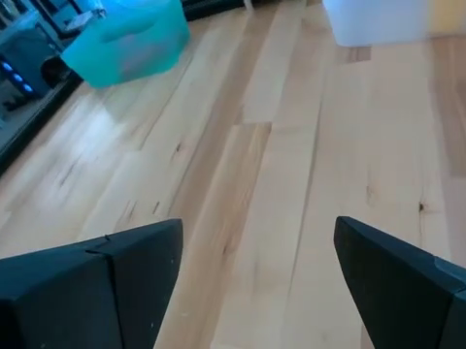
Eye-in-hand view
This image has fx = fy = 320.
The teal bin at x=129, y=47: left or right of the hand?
Left

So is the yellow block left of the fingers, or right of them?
Right

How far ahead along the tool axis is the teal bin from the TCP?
Roughly 40.3 cm

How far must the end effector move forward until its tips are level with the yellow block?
Roughly 22.3 cm

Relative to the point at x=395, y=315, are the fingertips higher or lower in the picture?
Higher

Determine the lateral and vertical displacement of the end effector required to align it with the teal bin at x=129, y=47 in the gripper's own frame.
Left by 15.8 cm, then up by 7.9 cm

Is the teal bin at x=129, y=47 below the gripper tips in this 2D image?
No

